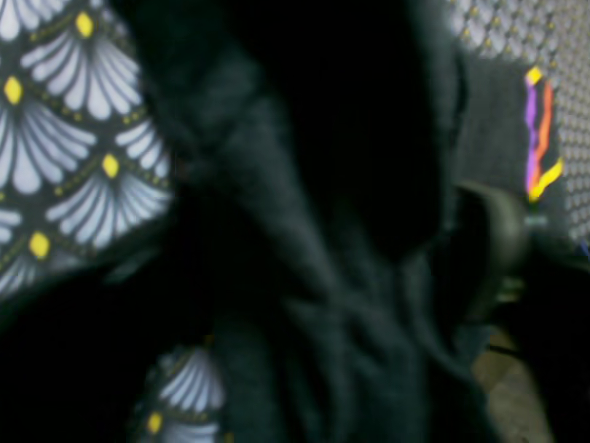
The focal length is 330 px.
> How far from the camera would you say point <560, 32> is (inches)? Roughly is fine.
about 13 in
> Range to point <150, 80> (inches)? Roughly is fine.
about 4 in
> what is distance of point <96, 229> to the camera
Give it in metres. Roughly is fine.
about 0.10 m
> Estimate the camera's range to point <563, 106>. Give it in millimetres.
about 327 mm
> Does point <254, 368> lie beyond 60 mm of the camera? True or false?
true
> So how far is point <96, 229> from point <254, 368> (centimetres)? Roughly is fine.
about 6 cm
